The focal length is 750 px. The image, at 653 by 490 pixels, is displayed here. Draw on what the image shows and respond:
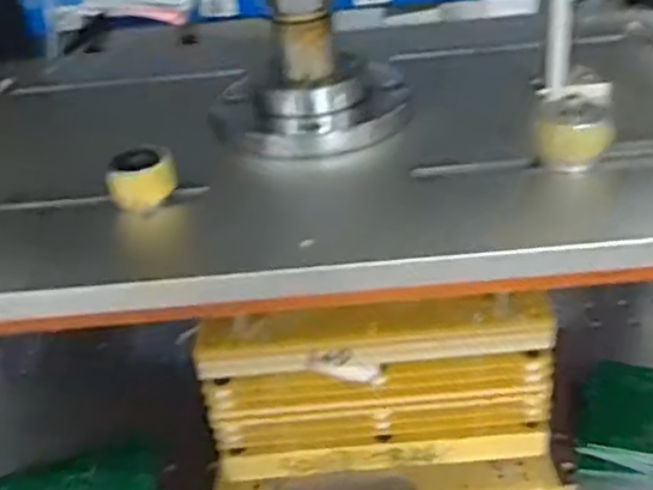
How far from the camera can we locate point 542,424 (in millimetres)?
450

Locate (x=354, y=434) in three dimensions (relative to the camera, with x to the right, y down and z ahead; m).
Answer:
(0.017, 0.112, 0.451)

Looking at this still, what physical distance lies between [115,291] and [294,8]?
211 millimetres

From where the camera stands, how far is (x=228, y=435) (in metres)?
0.450

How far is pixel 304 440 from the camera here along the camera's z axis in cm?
45.3

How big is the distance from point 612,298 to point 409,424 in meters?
0.260

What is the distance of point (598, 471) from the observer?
48.6 centimetres

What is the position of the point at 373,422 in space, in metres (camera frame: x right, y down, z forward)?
(0.028, 0.104, 0.447)

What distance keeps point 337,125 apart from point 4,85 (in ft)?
0.988

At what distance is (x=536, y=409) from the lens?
441mm

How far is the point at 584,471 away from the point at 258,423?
216 mm

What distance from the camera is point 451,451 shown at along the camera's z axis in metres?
0.460

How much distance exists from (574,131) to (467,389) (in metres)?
0.159

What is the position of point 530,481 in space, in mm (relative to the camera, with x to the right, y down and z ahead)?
(131, 150, 480)

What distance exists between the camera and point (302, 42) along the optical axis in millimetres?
477

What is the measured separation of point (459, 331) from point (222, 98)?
0.744 feet

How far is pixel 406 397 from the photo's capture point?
0.437 metres

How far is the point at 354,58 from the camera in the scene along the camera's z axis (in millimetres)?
510
